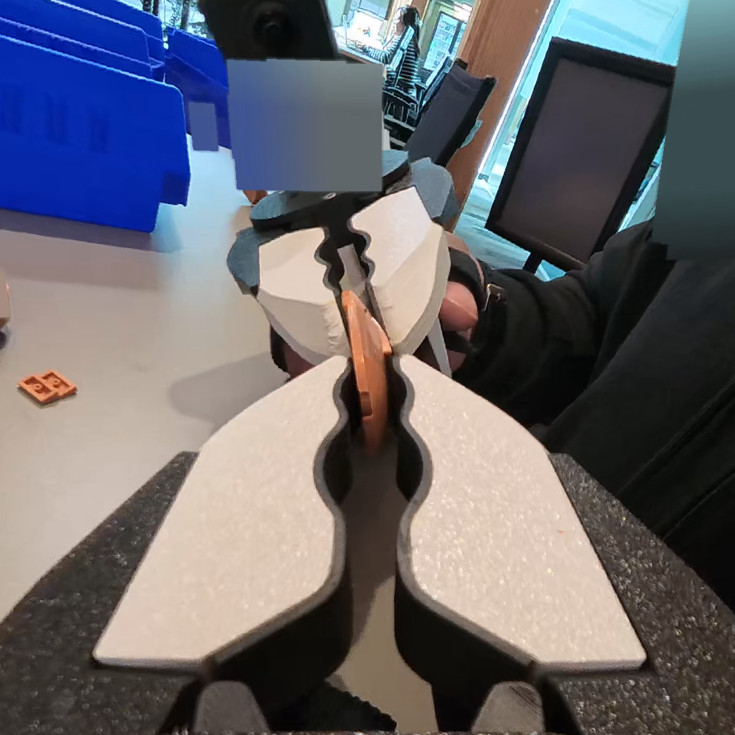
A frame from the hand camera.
The depth of the orange-brown lego plate located at (371,378) is 12.2 centimeters.
From the lens, the spot at pixel (91,564) is about 7.3 centimeters away.
The distance from the camera to the spot at pixel (681,435) comes out to 23.5 centimeters.
Judging by eye, the spot at pixel (396,268) is 16.0 centimeters from the camera.
The spot at pixel (645,386) sits deeper in the scene than the spot at pixel (123,460), by 4.4 centimeters.
The range from the camera to the spot at pixel (682,542) is 21.0 centimeters.
